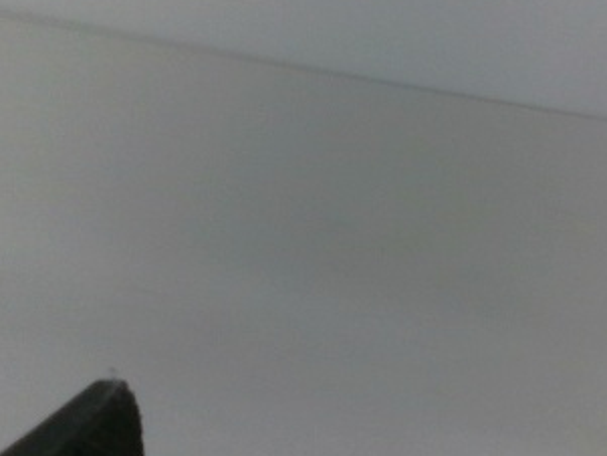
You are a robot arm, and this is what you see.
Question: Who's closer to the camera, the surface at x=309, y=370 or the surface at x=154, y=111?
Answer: The surface at x=309, y=370 is closer to the camera.

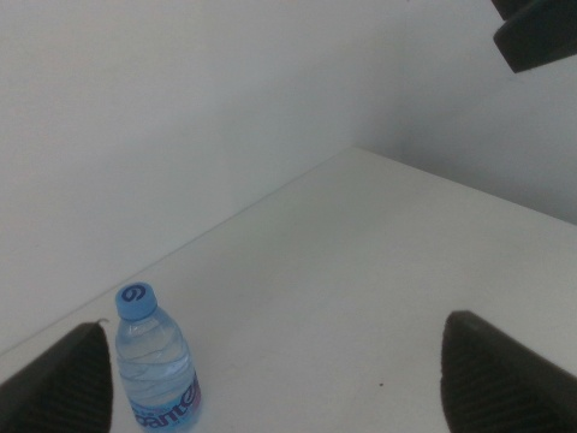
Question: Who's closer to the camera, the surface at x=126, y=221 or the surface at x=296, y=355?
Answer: The surface at x=296, y=355 is closer to the camera.

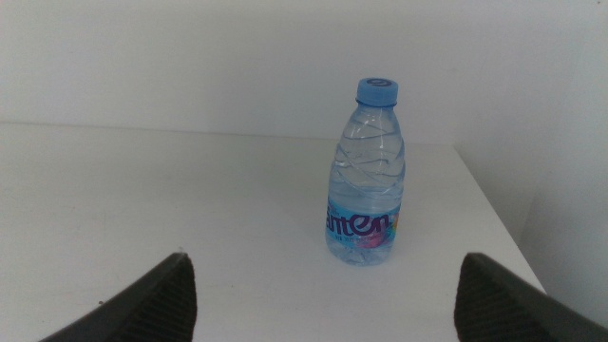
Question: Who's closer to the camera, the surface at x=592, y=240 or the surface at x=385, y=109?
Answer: The surface at x=385, y=109 is closer to the camera.

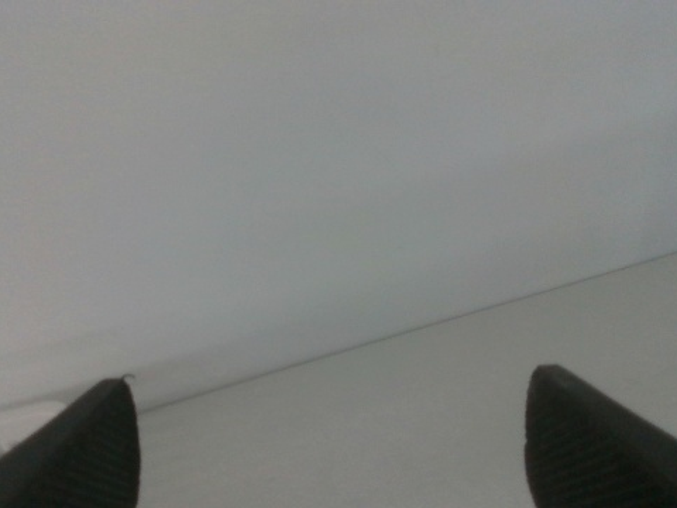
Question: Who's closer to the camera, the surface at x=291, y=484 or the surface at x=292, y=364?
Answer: The surface at x=291, y=484 is closer to the camera.

